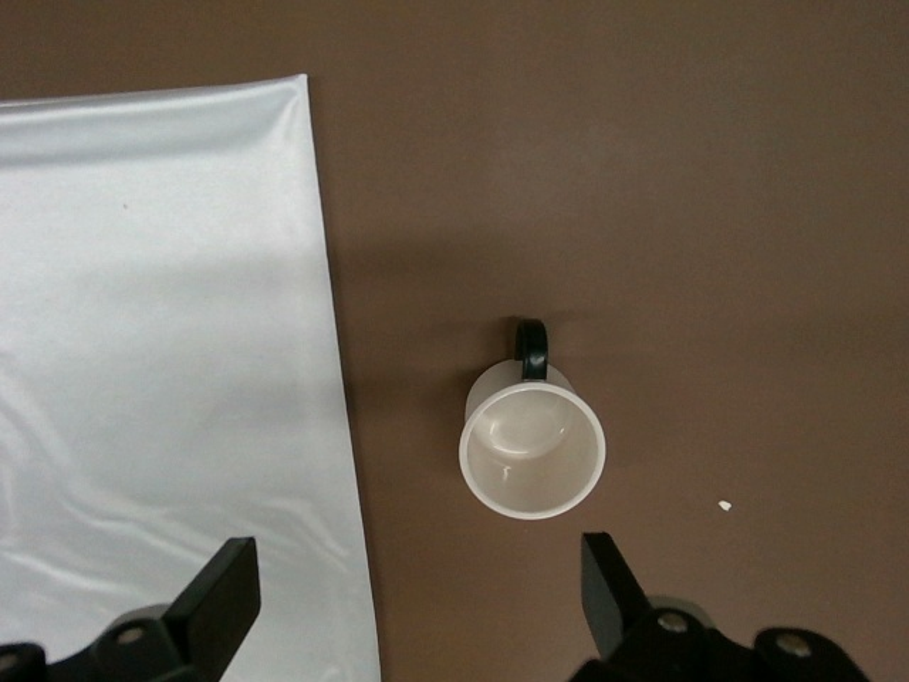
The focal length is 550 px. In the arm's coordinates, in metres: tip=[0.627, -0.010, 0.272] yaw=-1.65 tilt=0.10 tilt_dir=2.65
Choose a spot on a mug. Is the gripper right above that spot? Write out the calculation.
Mug: at (531, 442)
Where the gripper would land: (454, 346)
Offset right in the picture ≈ 0.061 m
Offset up in the picture ≈ -0.079 m
Picture right, in the arm's axes = (cos(yaw), sin(yaw)) = (cos(-1.65), sin(-1.65)) = (-0.079, -0.997)
Picture up, in the arm's axes = (-sin(yaw), cos(yaw)) = (0.997, -0.079)
Move = offset right × picture right + offset up × picture up = 0.061 × (-0.079, -0.997) + (-0.079) × (0.997, -0.079) = (-0.084, -0.055) m
Goal = tip + move = (0.627, -0.010) + (-0.084, -0.055) = (0.543, -0.065) m
Length of the move = √((-0.084)² + (-0.055)²) = 0.100 m
Lined up (within 0.02 m)? 0.100 ≥ 0.02, so no
